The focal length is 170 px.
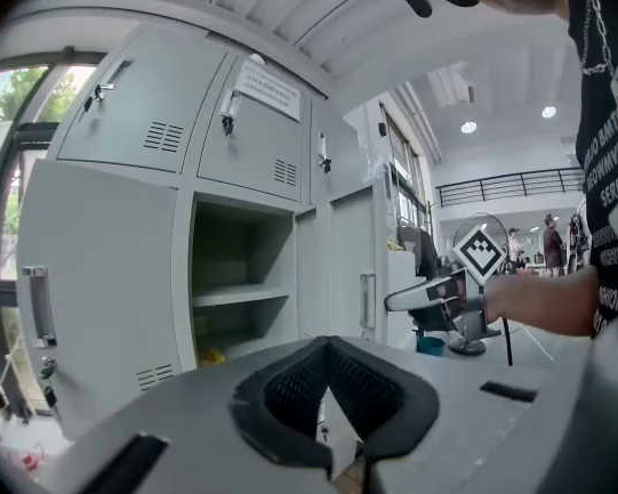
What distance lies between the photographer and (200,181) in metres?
0.305

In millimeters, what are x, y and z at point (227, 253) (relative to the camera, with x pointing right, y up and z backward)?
(-332, -27, -678)

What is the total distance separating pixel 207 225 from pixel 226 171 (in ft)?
1.207

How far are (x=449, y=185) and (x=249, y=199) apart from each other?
22.222 ft

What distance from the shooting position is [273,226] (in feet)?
1.890

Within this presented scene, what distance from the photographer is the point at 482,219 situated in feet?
12.882

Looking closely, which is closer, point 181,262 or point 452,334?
point 181,262

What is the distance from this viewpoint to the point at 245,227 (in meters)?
0.727

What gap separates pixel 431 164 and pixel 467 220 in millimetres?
2322

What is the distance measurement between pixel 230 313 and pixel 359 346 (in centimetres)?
71.7

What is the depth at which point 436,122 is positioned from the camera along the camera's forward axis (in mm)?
3760

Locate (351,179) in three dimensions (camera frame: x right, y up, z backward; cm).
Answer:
(16.1, 26.4, -63.4)

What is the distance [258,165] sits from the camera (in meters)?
0.391

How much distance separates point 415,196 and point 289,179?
169.03 inches

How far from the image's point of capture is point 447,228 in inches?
187.37

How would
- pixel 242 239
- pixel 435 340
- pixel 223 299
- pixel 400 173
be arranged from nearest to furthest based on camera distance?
pixel 223 299
pixel 242 239
pixel 435 340
pixel 400 173

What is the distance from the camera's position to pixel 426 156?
15.200 feet

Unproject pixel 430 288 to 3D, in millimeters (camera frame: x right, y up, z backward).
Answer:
(166, -56, -201)

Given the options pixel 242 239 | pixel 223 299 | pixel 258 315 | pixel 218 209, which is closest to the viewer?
pixel 223 299

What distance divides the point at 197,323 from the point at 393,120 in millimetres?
5304

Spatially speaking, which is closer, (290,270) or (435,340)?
(290,270)

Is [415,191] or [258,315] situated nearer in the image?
[258,315]

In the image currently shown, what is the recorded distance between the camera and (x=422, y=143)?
4283mm
